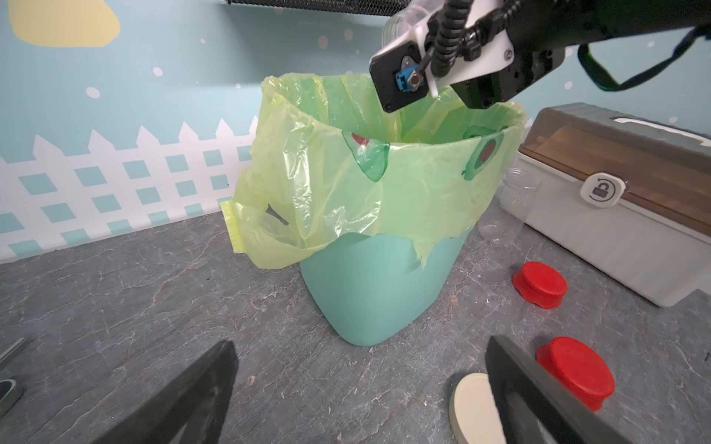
Determine the axial distance between the fingertips and the green bag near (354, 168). Measure in millimetres. Roughly is fine. -> Around 84 mm forward.
How far across, left or right, is the green bag from the jaws in millimetres? Roughly is fine. -> Around 3 mm left.
Identify whether the end effector should move up or down in the wrist image to point at the green bag. -> Direction: up.
